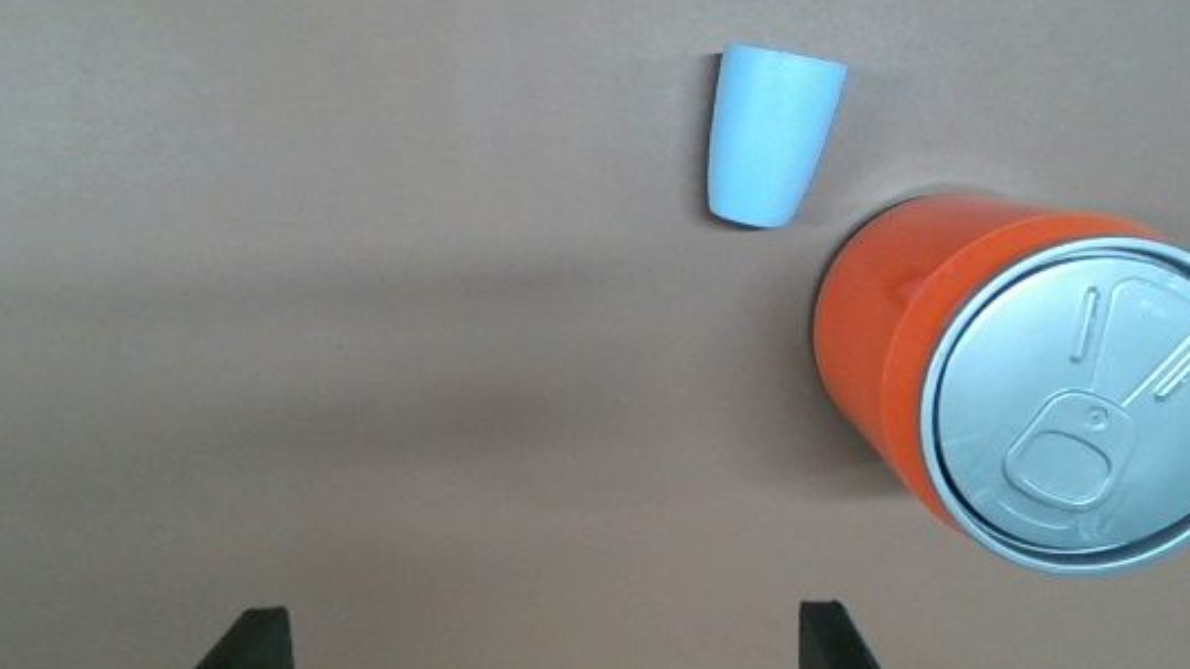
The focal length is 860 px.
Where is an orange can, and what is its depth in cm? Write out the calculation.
Location: (1059, 376)
Edge pixels: (952, 523), (1129, 220)
Span in pixels = √((1129 − 952)² + (523 − 220)²) = 351 px
True span ≈ 18.0 cm
Distance = focal length × true span ÷ span in pixels = 860 × 18.0 ÷ 351 = 44.1 cm
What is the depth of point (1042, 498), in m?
0.445
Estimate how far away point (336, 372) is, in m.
0.628
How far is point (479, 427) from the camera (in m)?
0.633
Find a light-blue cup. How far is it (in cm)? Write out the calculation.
Location: (779, 98)
Edge pixels: (753, 226), (786, 51)
Span in pixels = √((786 − 753)² + (226 − 51)²) = 178 px
True span ≈ 11.2 cm
Distance = focal length × true span ÷ span in pixels = 860 × 11.2 ÷ 178 = 54.1 cm
